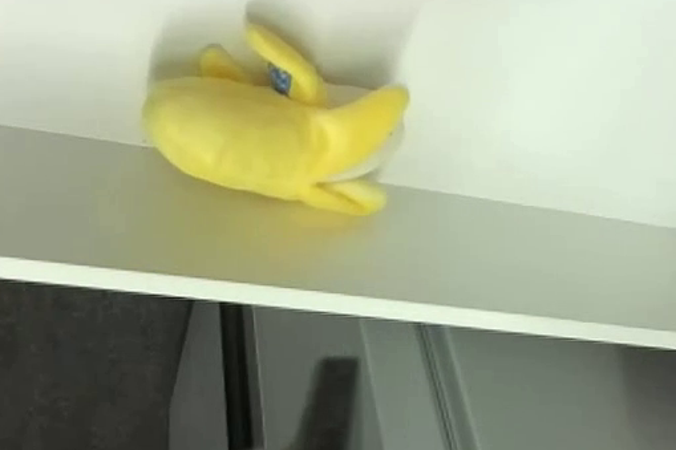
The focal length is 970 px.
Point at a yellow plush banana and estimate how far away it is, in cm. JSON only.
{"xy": [245, 128], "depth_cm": 44.0}
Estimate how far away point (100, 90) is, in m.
0.462
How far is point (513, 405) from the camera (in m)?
0.567
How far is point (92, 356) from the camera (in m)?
1.336
